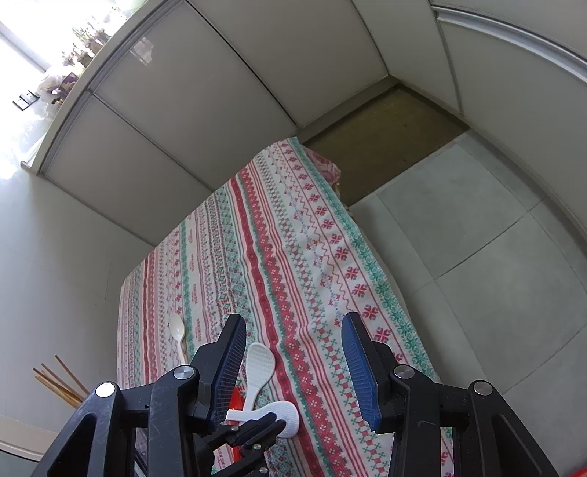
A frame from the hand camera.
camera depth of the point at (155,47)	482 mm
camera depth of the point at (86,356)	493 mm
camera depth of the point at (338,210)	346 mm
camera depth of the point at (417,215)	547 mm
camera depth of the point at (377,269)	275 mm
